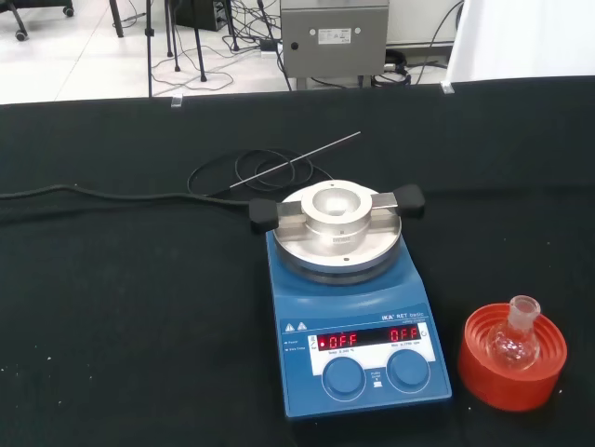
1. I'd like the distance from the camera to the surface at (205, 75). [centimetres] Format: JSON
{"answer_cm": 276.4}
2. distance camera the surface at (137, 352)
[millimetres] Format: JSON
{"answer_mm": 609}
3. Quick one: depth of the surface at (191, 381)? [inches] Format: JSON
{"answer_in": 22.9}
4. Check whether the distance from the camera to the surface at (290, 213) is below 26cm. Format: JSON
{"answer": false}
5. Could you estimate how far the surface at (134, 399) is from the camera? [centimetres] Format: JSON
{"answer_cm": 56.6}
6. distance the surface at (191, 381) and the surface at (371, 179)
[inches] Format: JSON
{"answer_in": 16.1}
